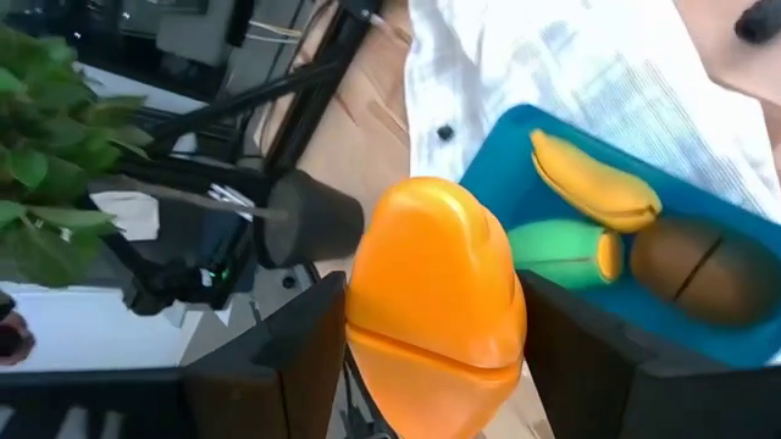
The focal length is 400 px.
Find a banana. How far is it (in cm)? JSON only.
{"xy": [605, 193], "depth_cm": 23.8}
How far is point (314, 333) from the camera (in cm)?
7.4
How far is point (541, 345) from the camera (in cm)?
8.8
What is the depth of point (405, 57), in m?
0.48
